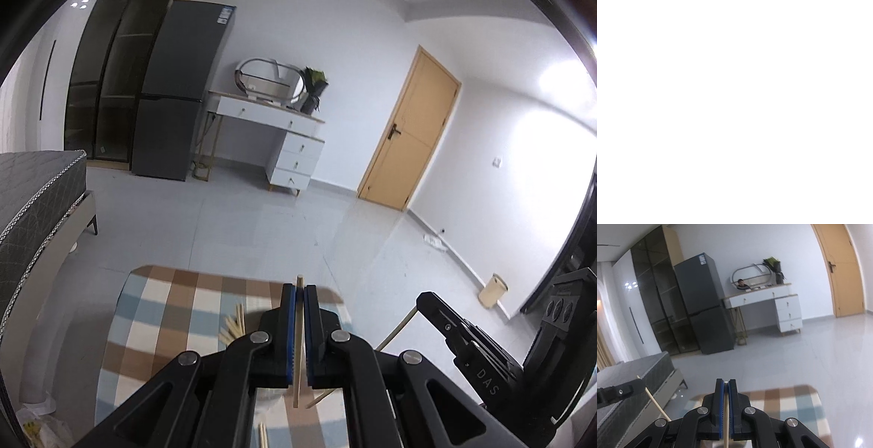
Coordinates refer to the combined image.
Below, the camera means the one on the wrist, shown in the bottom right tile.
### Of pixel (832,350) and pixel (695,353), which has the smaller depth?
pixel (832,350)

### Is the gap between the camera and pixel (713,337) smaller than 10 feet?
Yes

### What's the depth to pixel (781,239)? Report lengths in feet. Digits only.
5.7

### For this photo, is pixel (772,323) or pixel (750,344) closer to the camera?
pixel (750,344)

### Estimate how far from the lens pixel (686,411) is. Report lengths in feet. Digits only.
1.7

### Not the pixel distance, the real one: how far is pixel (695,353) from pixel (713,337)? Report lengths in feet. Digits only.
1.6

